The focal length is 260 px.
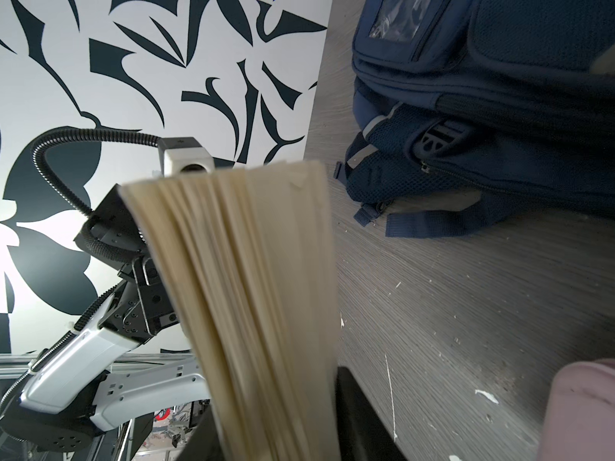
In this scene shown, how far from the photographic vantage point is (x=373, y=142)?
10.45 inches

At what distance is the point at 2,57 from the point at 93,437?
0.670 metres

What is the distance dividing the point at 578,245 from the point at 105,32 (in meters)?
0.770

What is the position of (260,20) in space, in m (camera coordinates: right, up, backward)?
(-0.104, 0.434, -0.569)

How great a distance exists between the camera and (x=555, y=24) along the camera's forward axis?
0.413 feet

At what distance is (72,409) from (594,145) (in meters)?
0.560

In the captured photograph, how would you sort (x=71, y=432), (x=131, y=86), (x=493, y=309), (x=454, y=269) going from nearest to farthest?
(x=493, y=309)
(x=454, y=269)
(x=71, y=432)
(x=131, y=86)

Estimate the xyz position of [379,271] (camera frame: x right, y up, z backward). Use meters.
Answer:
(0.087, -0.046, -0.317)

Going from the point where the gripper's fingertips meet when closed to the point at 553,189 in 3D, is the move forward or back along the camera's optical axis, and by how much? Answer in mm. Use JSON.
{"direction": "forward", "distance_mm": 34}

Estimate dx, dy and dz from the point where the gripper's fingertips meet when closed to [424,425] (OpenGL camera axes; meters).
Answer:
(0.110, -0.114, -0.144)

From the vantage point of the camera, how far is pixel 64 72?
509 millimetres

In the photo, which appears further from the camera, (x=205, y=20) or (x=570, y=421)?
(x=205, y=20)

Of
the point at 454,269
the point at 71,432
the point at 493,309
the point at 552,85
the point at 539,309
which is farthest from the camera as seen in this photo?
the point at 71,432

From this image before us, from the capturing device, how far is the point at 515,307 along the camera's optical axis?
0.182m

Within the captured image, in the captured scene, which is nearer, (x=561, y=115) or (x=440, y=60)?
(x=561, y=115)

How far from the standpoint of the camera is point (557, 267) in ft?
0.537

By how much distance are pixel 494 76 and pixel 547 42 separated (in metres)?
0.030

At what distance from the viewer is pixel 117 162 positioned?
0.567 m

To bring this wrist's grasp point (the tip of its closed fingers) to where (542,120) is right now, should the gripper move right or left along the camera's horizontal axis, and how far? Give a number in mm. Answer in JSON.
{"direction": "right", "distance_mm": 121}

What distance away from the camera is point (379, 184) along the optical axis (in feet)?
0.905

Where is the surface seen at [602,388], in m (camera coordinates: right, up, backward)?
(0.131, -0.065, -0.120)

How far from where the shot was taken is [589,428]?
123 millimetres

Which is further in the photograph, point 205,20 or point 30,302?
point 30,302

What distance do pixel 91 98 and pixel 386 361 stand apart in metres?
0.723

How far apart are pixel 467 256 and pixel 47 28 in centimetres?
79.5

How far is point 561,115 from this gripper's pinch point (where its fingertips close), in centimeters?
16.2

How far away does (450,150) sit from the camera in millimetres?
176
